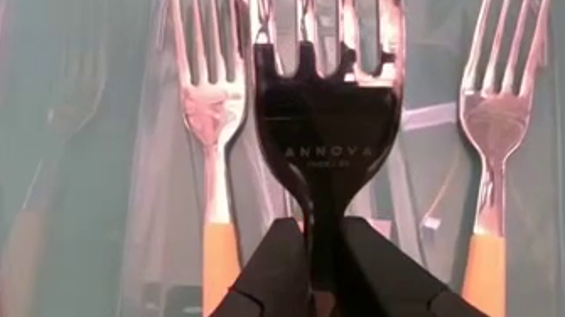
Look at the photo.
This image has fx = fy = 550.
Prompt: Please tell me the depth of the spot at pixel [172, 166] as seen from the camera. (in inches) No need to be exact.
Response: Around 8 inches

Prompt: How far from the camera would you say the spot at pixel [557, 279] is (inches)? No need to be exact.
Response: Around 7 inches

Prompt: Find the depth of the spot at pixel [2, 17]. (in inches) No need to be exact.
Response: Around 8 inches

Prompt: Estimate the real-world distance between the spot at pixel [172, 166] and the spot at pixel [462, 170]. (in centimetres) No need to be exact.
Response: Around 10 centimetres

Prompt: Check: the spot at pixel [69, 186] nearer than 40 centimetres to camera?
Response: Yes

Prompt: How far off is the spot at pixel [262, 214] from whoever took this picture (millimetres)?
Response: Around 190 millimetres

